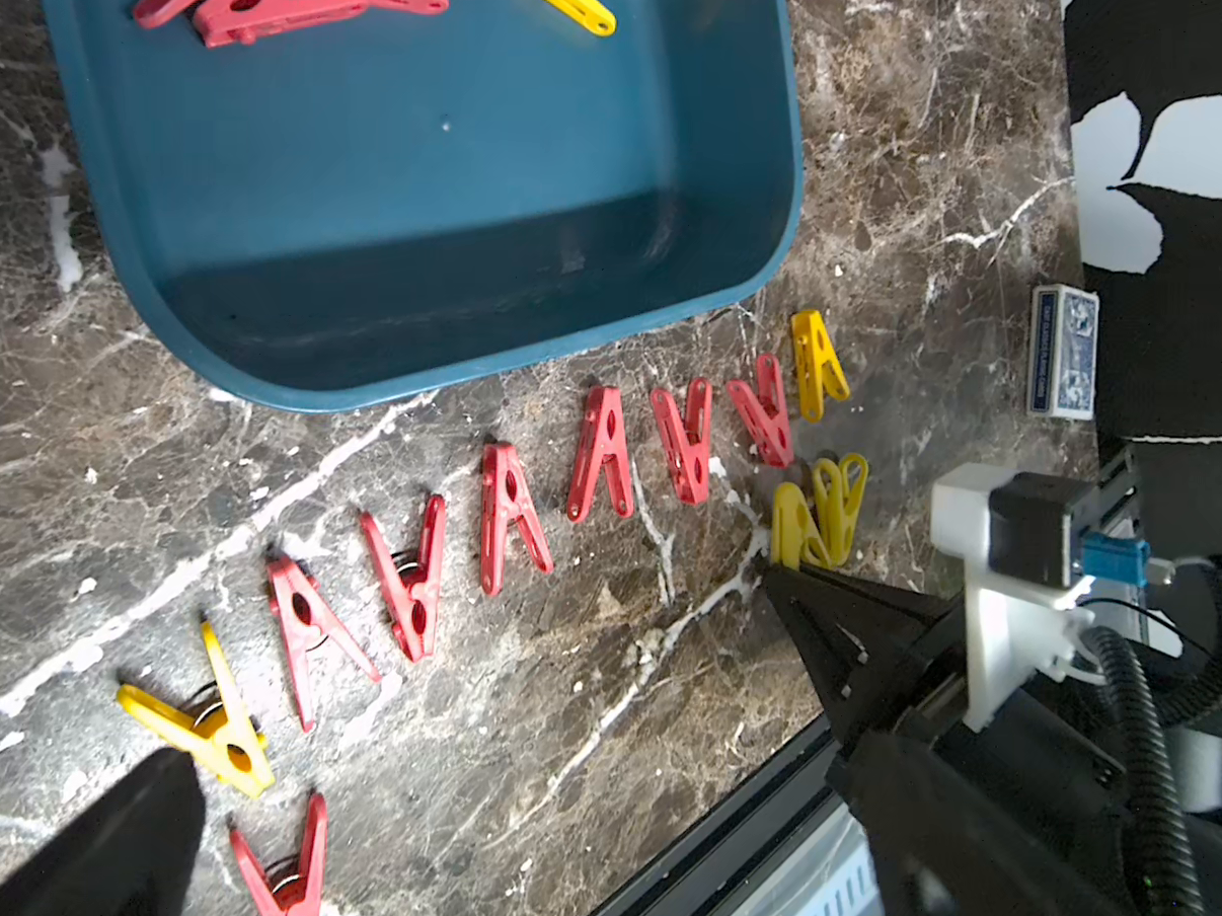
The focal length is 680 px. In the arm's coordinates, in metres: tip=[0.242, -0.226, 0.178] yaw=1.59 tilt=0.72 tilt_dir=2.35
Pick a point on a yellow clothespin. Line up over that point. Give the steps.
Yellow clothespin: pixel (219, 736)
Going straight down, the gripper lands at: (269, 545)
Error right in the image ≈ -0.018 m
Error up in the image ≈ -0.053 m
Image right, in the arm's axes = (cos(yaw), sin(yaw)) = (cos(1.59), sin(1.59)) = (-0.019, 1.000)
Image up, in the arm's axes = (-sin(yaw), cos(yaw)) = (-1.000, -0.019)
Move = error right × image right + error up × image up = -0.018 × (-0.019, 1.000) + (-0.053) × (-1.000, -0.019) = (0.053, -0.017) m
New position = tip + move = (0.242, -0.226) + (0.053, -0.017) = (0.295, -0.243) m
Distance to move = √(0.053² + (-0.017)²) = 0.056 m
Lined up before the move (within 0.02 m)? 0.056 ≥ 0.02, so no
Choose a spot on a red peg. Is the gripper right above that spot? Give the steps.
Red peg: pixel (510, 503)
Going straight down, the gripper lands at: (269, 545)
Error right in the image ≈ 0.087 m
Error up in the image ≈ 0.007 m
Image right, in the arm's axes = (cos(yaw), sin(yaw)) = (cos(1.59), sin(1.59)) = (-0.019, 1.000)
Image up, in the arm's axes = (-sin(yaw), cos(yaw)) = (-1.000, -0.019)
Move = error right × image right + error up × image up = 0.087 × (-0.019, 1.000) + 0.007 × (-1.000, -0.019) = (-0.009, 0.087) m
New position = tip + move = (0.242, -0.226) + (-0.009, 0.087) = (0.233, -0.139) m
Distance to move = √((-0.009)² + 0.087²) = 0.087 m
Lined up (within 0.02 m)? 0.087 ≥ 0.02, so no
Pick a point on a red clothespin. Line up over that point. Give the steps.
Red clothespin: pixel (293, 904)
Going straight down, the gripper lands at: (269, 545)
Error right in the image ≈ 0.005 m
Error up in the image ≈ -0.113 m
Image right, in the arm's axes = (cos(yaw), sin(yaw)) = (cos(1.59), sin(1.59)) = (-0.019, 1.000)
Image up, in the arm's axes = (-sin(yaw), cos(yaw)) = (-1.000, -0.019)
Move = error right × image right + error up × image up = 0.005 × (-0.019, 1.000) + (-0.113) × (-1.000, -0.019) = (0.113, 0.007) m
New position = tip + move = (0.242, -0.226) + (0.113, 0.007) = (0.355, -0.219) m
Distance to move = √(0.113² + 0.007²) = 0.113 m
Lined up before the move (within 0.02 m)? 0.113 ≥ 0.02, so no
